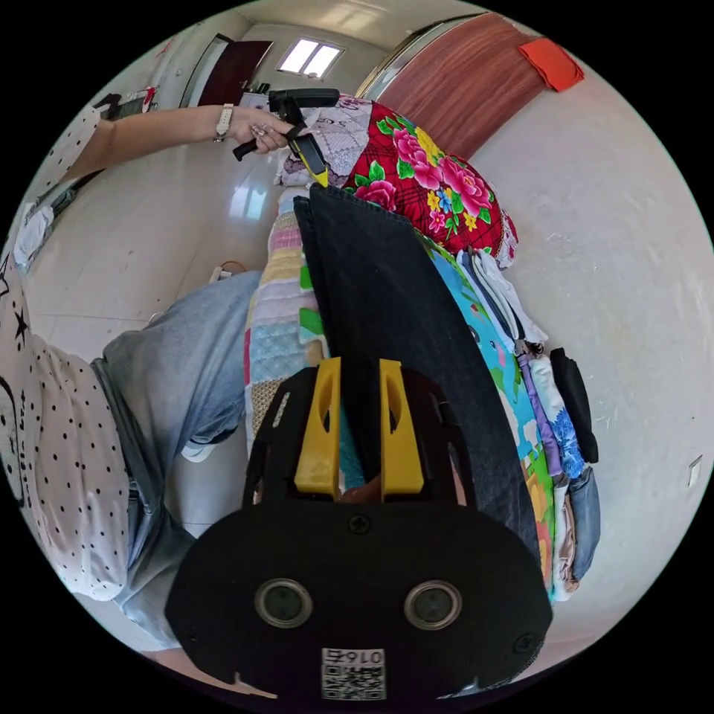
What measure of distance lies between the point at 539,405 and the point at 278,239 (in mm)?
946

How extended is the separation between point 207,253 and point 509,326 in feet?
5.153

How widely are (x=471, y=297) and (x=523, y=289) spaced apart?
0.644m

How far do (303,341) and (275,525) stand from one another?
0.240m

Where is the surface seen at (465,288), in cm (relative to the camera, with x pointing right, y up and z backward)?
(39.8, 28.9, -70.9)

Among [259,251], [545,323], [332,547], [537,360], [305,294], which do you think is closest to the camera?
[332,547]

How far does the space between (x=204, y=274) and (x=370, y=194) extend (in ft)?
3.113

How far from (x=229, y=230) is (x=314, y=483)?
1.623 metres

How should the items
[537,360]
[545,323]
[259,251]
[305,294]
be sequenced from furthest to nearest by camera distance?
1. [259,251]
2. [545,323]
3. [537,360]
4. [305,294]

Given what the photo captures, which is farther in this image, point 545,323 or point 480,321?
point 545,323

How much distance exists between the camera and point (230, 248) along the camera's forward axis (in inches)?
40.08

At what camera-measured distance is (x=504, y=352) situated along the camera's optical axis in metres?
0.651

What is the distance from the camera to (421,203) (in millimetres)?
612

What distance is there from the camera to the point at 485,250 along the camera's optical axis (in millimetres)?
832

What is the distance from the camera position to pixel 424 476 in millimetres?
62

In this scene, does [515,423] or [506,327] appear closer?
[515,423]

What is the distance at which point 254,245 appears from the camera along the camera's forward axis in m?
1.102

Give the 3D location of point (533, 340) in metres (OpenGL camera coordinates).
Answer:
(0.680, 0.093, -0.650)

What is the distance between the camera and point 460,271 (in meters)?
0.778

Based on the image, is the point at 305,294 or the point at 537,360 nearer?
the point at 305,294

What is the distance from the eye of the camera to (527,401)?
1.988ft

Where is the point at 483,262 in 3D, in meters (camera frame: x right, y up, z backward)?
(0.509, 0.423, -0.721)

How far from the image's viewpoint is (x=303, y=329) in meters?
0.276
